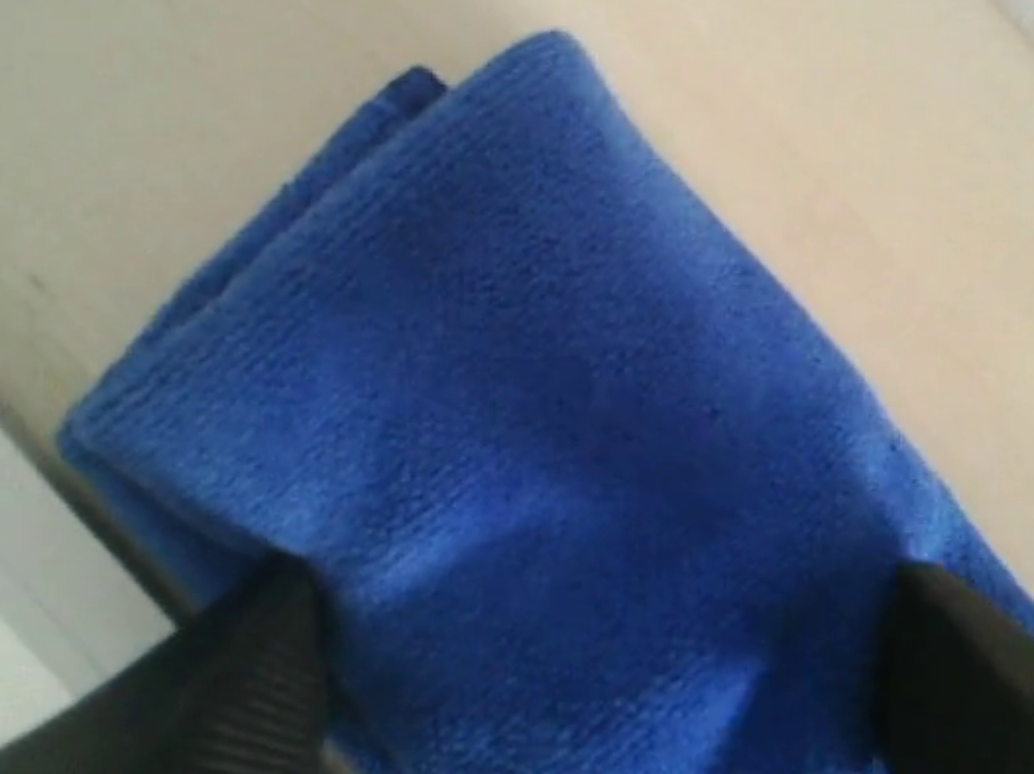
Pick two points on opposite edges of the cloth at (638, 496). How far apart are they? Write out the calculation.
Physical span ≈ 7.3 cm
Edges: (345, 749), (825, 337)
Span in pixels = √((825 − 345)² + (749 − 337)²) = 633 px
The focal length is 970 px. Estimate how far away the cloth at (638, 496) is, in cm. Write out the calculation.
Distance = focal length × physical span / span in pixels = 970 × 7.3 / 633 = 11.2 cm
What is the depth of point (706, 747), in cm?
10.7
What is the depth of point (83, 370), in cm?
12.0
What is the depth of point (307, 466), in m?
0.10
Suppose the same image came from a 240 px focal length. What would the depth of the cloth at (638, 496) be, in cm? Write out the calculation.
Distance = focal length × physical span / span in pixels = 240 × 7.3 / 633 = 2.8 cm
